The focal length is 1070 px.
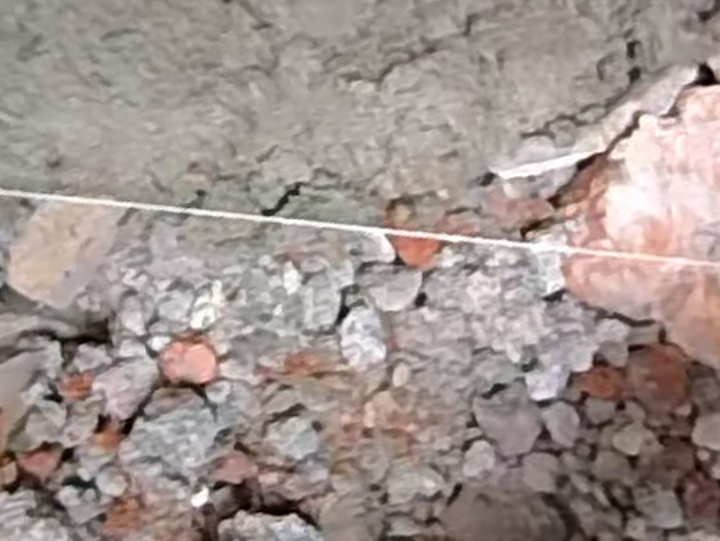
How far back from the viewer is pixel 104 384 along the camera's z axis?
0.341m

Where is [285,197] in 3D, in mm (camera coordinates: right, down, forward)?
(-24, -23, 340)

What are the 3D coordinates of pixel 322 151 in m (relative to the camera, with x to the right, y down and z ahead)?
(-0.012, -0.038, 0.342)

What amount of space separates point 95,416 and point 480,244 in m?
0.138

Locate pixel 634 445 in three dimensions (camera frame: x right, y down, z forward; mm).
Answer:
(87, 55, 372)

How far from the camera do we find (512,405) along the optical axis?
37.1 cm

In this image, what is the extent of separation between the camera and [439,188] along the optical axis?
0.365 m

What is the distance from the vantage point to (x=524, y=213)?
37.2cm

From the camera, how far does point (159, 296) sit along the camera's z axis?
354 millimetres

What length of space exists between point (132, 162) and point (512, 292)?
0.424 ft

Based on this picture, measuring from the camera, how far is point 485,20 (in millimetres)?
355

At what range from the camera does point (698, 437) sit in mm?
374

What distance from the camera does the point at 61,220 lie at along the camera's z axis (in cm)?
33.4

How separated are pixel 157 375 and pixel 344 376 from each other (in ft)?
0.204

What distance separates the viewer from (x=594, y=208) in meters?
0.361
